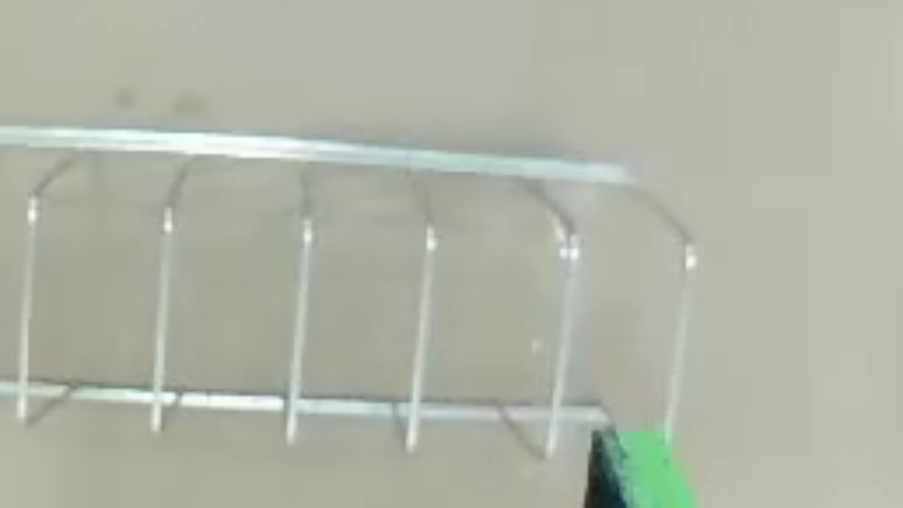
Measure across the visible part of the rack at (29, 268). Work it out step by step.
Real size ~ 10.7 cm
Edge pixels: (165, 430), (186, 133)
Size in pixels = sqrt((186 - 165)**2 + (430 - 133)**2) = 298 px
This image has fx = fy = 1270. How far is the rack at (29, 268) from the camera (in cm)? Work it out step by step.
Distance = focal length * real size / size in pixels = 1270 * 10.7 / 298 = 45.6 cm
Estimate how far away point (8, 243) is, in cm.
44.9
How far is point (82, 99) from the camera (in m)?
0.444
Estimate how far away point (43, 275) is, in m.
0.449
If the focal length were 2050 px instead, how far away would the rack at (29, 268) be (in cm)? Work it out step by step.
Distance = focal length * real size / size in pixels = 2050 * 10.7 / 298 = 73.6 cm
